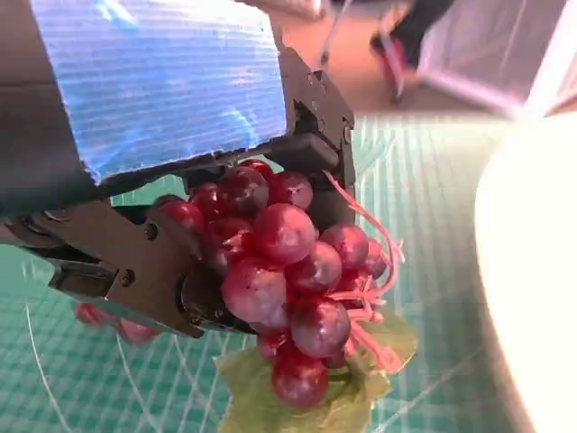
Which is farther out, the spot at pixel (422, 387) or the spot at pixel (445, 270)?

the spot at pixel (445, 270)

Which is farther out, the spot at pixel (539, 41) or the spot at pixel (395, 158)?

the spot at pixel (539, 41)

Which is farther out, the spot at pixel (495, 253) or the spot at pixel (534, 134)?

the spot at pixel (534, 134)

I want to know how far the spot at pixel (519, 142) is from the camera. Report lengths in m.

approx. 0.202 m

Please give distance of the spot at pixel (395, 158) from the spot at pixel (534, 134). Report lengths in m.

approx. 0.104 m

